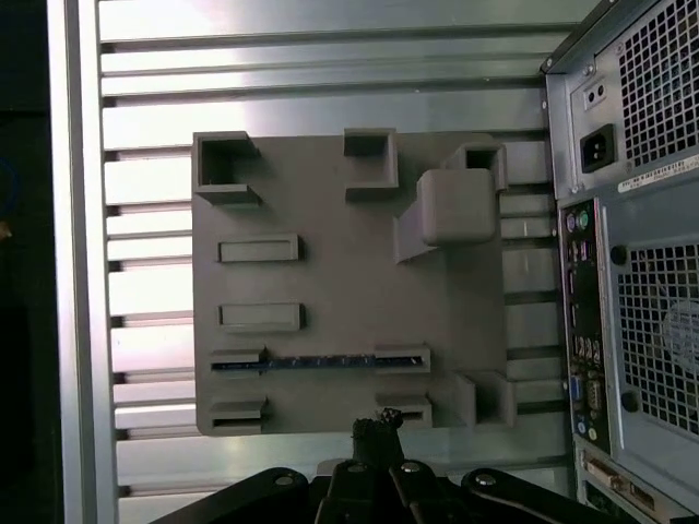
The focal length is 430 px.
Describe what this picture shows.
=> Seen from above, a grey fixture with raised holders and a thin board slotted into it sits on a ridged metal surface, with a computer case to the right and a black gripper at the bottom.
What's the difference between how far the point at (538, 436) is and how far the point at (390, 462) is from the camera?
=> Roughly 182 mm.
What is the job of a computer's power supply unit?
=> It converts mains electricity into the lower DC voltages that the computer's parts need.
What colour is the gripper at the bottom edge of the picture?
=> Black
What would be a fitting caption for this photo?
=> A robot gripper hovers near a holder on a slatted metal surface beside a computer case.
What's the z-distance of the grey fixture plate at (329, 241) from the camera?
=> Roughly 302 mm.
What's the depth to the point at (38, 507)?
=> Roughly 1034 mm.
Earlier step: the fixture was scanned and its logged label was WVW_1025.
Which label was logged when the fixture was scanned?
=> The logged label was WVW_1025.
